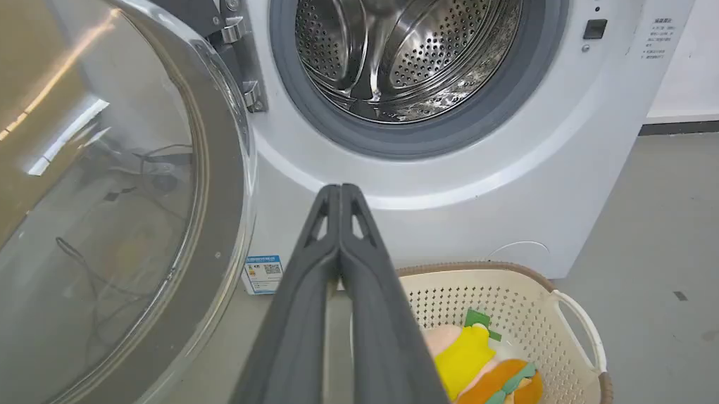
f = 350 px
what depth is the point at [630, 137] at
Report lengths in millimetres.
460 millimetres
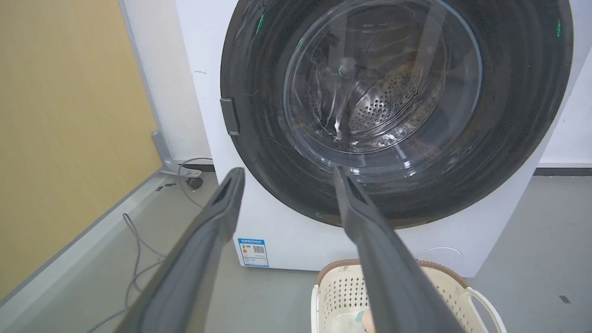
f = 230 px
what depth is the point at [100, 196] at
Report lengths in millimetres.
773 millimetres
